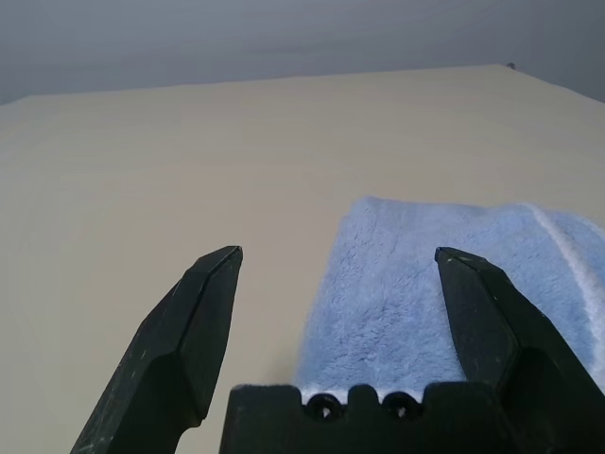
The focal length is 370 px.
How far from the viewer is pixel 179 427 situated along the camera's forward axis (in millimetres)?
86

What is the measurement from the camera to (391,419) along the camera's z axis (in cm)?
6.1

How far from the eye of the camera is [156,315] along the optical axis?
0.089 m

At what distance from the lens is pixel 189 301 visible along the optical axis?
93 mm

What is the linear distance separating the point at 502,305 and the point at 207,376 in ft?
0.247

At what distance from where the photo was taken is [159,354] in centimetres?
7.9

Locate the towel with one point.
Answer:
(397,293)

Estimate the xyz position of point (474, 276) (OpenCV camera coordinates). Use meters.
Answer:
(0.048, 0.013, 0.100)

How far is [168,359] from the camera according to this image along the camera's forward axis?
8.0 centimetres

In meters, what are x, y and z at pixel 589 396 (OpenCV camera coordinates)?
(0.053, 0.030, 0.067)

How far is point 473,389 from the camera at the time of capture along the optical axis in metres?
0.065

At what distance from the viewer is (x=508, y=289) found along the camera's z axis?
0.093 metres

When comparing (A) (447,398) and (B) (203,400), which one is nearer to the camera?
(A) (447,398)

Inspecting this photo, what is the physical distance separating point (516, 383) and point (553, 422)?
0.035 feet

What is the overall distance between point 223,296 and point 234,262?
1.3cm
